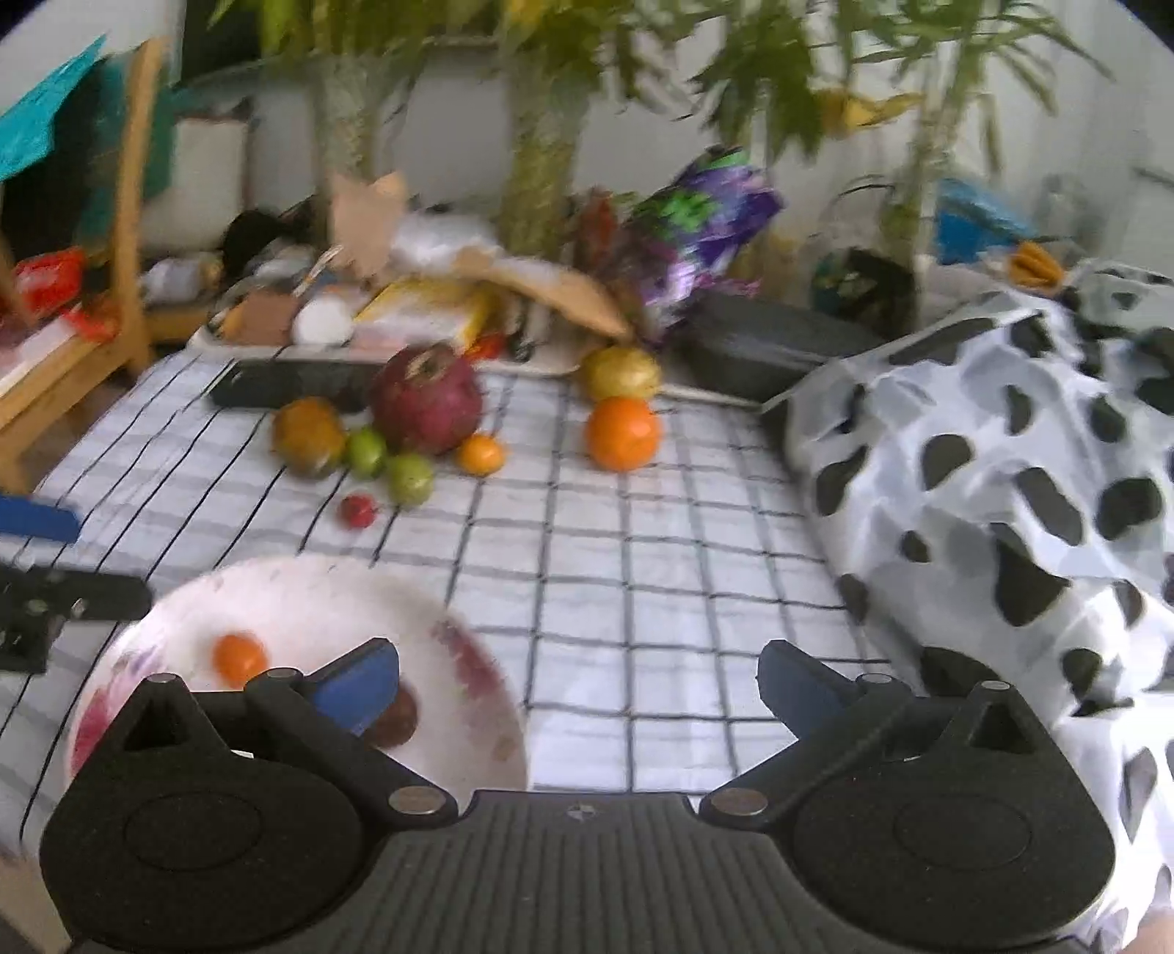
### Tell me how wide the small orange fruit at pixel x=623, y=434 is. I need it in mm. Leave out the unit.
50

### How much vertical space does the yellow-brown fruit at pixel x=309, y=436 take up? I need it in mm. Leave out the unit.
36

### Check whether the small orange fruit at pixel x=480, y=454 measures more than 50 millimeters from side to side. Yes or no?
No

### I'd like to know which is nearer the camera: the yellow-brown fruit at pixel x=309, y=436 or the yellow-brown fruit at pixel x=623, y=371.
yellow-brown fruit at pixel x=309, y=436

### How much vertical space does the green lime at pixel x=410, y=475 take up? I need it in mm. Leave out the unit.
23

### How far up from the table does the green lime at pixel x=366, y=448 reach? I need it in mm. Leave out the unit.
22

